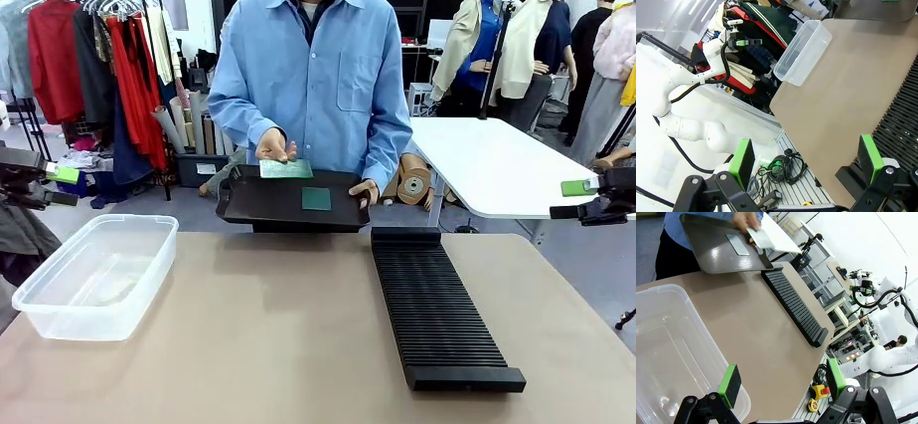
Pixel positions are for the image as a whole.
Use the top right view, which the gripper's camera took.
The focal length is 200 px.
Q: The box at 802,52 — how long is it?
A: Approx. 11.7 inches.
Q: How far away does the box at 802,52 sit from the point where this was shot?
A: Approx. 33.5 inches.
